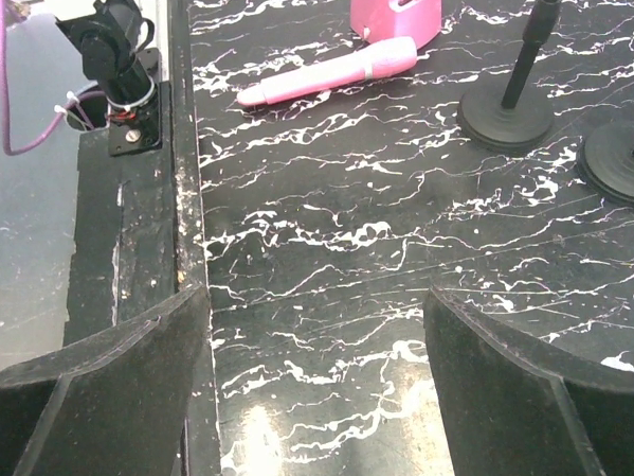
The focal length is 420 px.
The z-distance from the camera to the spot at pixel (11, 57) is 661 millimetres.
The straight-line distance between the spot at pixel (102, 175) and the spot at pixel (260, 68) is 259 millimetres.
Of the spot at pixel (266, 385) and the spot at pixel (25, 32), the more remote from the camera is the spot at pixel (25, 32).
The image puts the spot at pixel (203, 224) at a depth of 476 millimetres.
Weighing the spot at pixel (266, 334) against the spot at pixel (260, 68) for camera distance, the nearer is the spot at pixel (266, 334).
